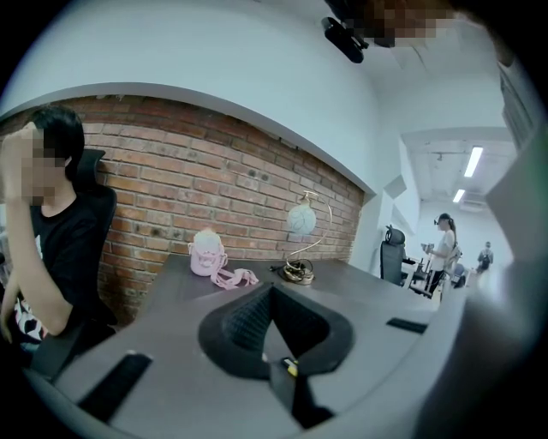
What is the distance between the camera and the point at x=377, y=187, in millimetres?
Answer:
around 999 millimetres
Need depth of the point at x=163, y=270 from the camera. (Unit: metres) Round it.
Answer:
around 0.35 metres
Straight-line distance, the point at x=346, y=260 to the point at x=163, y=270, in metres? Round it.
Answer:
around 1.36 metres
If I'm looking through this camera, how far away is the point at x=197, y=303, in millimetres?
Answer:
around 276 millimetres
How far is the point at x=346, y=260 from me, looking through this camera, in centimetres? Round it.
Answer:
around 113 centimetres
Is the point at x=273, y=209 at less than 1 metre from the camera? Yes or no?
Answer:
yes
